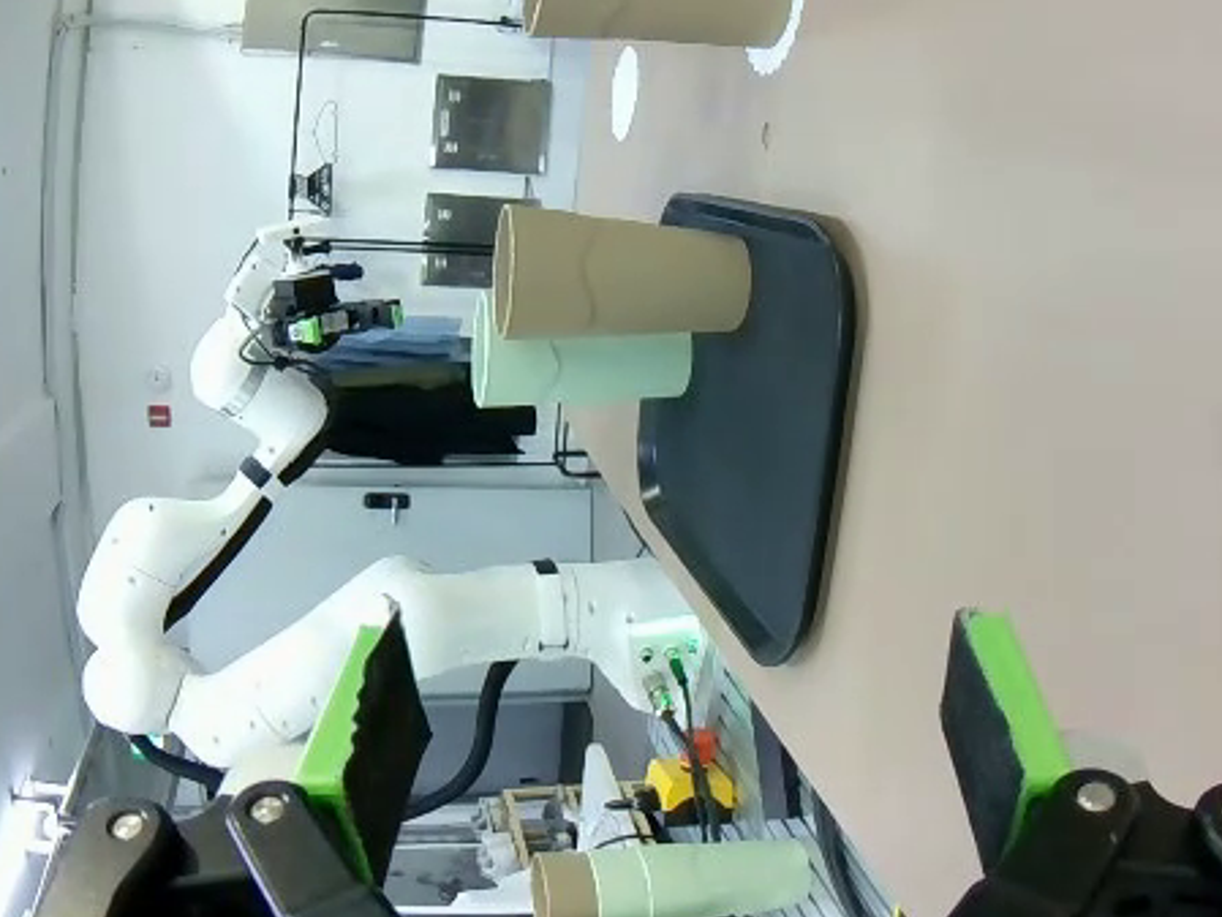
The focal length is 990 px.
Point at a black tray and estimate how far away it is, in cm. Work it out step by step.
Location: (738, 455)
Opposite edges: (721, 610), (767, 208)
Size in the image = sqrt((767 - 721)^2 + (610 - 208)^2) = 405 px
True size: about 26.1 cm
Distance = focal length * true size / size in the image = 990 * 26.1 / 405 = 63.8 cm
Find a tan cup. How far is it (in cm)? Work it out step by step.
Location: (575, 273)
Opposite edges: (621, 221), (621, 333)
Size in the image = 333 - 221 = 112 px
True size: about 6.9 cm
Distance = focal length * true size / size in the image = 990 * 6.9 / 112 = 61.0 cm
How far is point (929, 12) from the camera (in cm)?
43.0
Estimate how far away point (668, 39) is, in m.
0.591
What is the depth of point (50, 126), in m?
3.340
